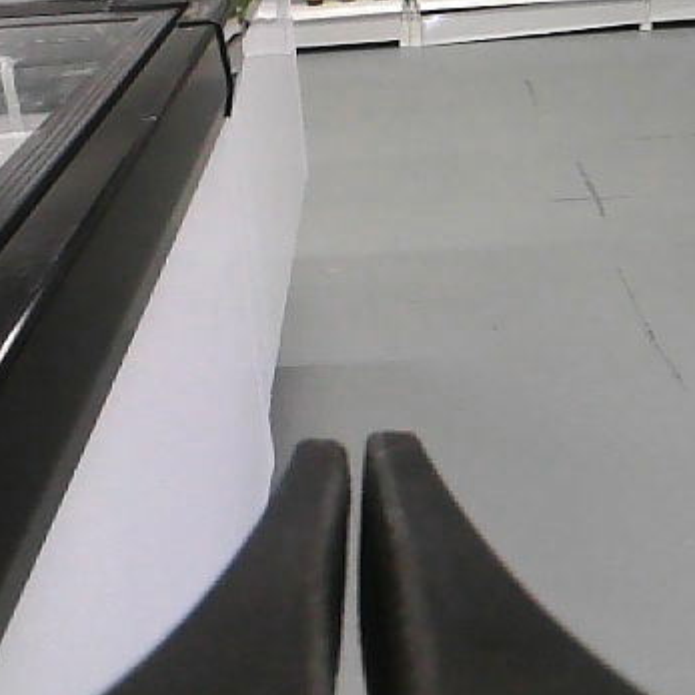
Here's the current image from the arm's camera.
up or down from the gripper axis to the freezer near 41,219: down
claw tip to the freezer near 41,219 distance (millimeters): 379
